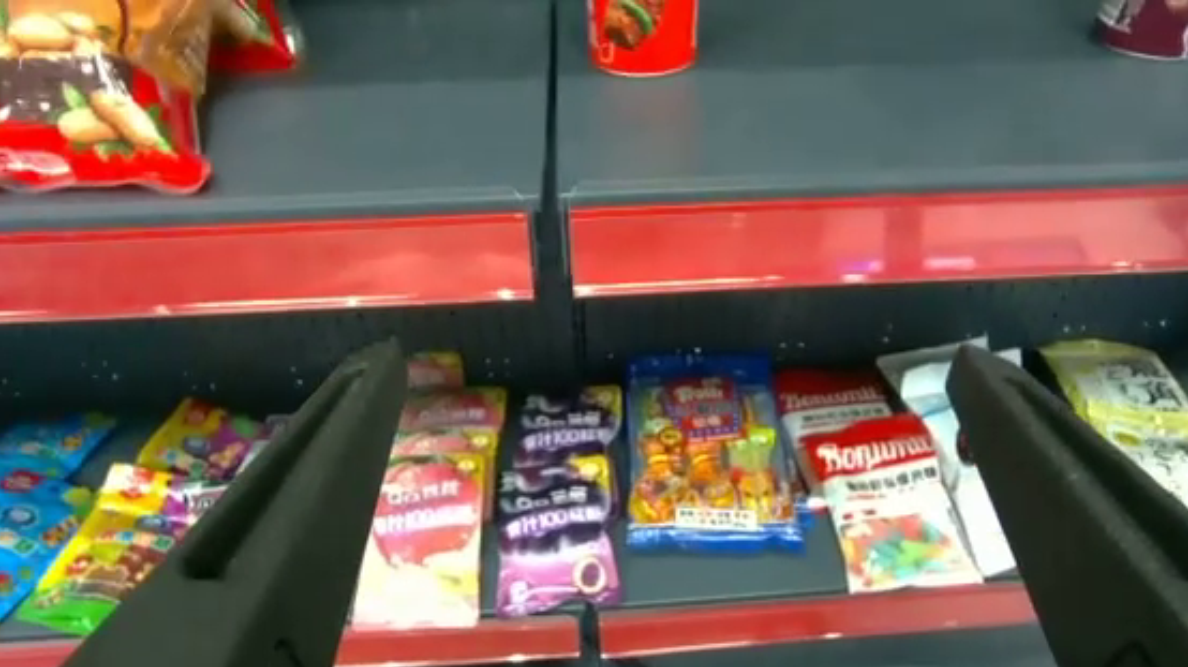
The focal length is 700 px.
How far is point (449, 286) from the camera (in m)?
0.326
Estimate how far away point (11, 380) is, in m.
0.759
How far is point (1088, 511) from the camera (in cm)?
8.9
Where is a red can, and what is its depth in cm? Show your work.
Location: (627, 50)
Edge pixels: (590, 38), (695, 38)
Span in the image = 695 − 590 = 105 px
Physical span ≈ 6.2 cm
Distance from the camera = focal length × physical span ÷ span in the image = 700 × 6.2 ÷ 105 = 41.3 cm
